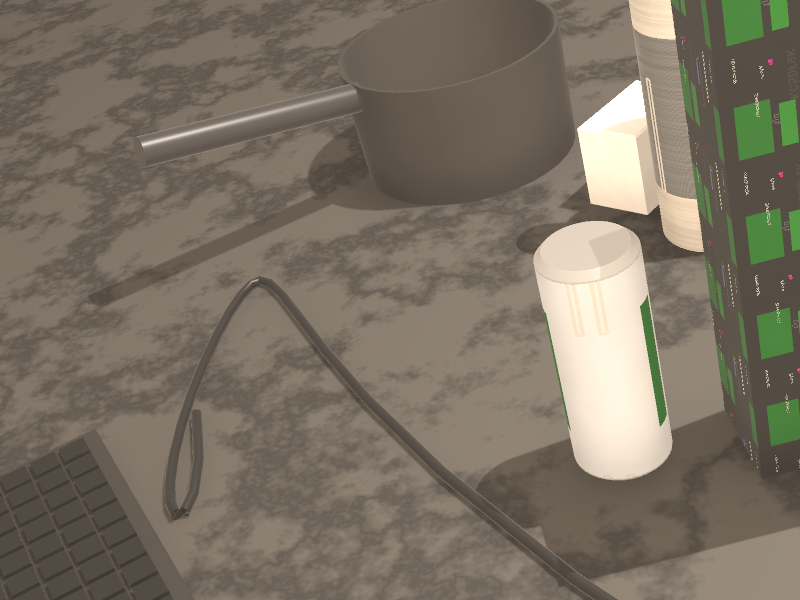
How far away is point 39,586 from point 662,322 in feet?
1.288

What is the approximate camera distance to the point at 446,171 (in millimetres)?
998

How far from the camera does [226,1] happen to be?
4.979ft

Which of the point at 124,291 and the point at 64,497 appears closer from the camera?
the point at 64,497

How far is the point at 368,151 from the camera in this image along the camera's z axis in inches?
40.89

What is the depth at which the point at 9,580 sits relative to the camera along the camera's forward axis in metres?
0.744

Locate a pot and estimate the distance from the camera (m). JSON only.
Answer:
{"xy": [431, 126], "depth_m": 0.978}

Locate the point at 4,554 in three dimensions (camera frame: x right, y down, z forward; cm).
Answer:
(-22.2, 14.3, 76.5)

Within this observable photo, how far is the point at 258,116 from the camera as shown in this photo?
96.4 centimetres

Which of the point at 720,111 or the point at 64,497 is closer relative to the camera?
the point at 720,111

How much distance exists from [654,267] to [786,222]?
0.866 ft

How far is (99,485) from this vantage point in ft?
2.618

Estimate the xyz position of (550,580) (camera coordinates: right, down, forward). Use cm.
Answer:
(7.4, 13.9, 67.5)

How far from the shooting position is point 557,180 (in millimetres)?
1007

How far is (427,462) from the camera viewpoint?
0.764 m

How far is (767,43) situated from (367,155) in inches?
19.93

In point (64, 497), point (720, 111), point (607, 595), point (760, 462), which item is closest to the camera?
point (720, 111)

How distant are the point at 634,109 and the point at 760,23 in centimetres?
36.9
